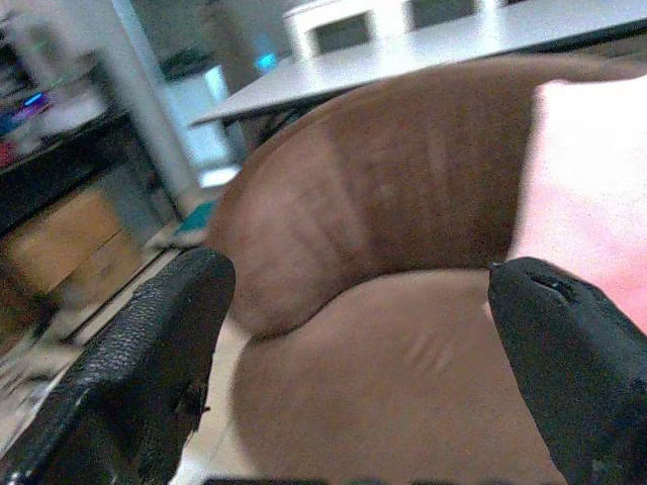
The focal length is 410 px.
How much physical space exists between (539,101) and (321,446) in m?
0.625

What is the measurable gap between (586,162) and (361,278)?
466mm

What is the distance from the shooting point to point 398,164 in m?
0.772

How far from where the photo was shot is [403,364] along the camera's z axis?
62.6 cm

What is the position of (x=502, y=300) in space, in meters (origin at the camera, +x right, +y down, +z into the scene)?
(0.040, 0.013, 0.095)

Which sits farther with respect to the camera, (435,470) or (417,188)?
(417,188)

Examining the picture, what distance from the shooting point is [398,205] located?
788 mm

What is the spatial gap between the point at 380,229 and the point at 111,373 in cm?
75.9

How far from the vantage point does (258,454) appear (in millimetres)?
589

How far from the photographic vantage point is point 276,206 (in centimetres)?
75.7

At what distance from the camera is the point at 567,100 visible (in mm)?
548

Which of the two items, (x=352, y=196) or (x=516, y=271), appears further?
(x=352, y=196)

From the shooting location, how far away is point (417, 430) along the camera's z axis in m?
0.530

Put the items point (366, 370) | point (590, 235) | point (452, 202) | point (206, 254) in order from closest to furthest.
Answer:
1. point (206, 254)
2. point (590, 235)
3. point (366, 370)
4. point (452, 202)

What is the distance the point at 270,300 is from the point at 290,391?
167 mm

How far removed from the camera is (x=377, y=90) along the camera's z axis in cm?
80.6

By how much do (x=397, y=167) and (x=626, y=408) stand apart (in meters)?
0.739

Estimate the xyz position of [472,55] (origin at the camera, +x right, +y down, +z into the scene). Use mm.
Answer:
(288, -378, 832)

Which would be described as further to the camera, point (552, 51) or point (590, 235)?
point (552, 51)

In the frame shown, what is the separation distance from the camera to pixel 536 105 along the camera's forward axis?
2.209ft

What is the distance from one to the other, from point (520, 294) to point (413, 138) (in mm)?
713

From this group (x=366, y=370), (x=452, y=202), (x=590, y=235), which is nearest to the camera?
(x=590, y=235)

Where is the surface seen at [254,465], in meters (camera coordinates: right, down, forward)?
(-0.107, 0.315, 0.582)
